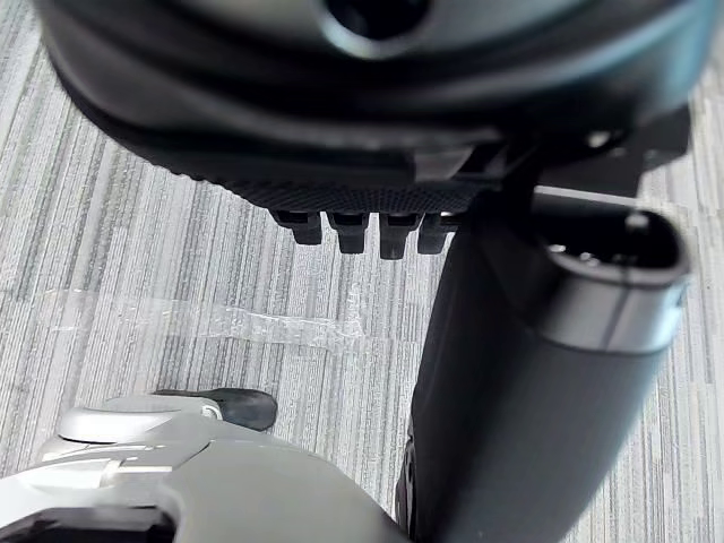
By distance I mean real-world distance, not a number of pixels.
* **Distance (the spot at (129, 243), the spot at (173, 258)):** 3 inches.
* **the spot at (630, 475) depth:** 30 inches.
* **depth to the spot at (214, 203):** 24 inches.
* **point-to-point distance the spot at (187, 342)–the spot at (270, 428):** 8 inches.
* **lens-to-spot at (270, 428) distance:** 22 inches.
* **Distance (the spot at (214, 203), the spot at (84, 260)):** 9 inches.
* **the spot at (173, 258) range from camera:** 22 inches.
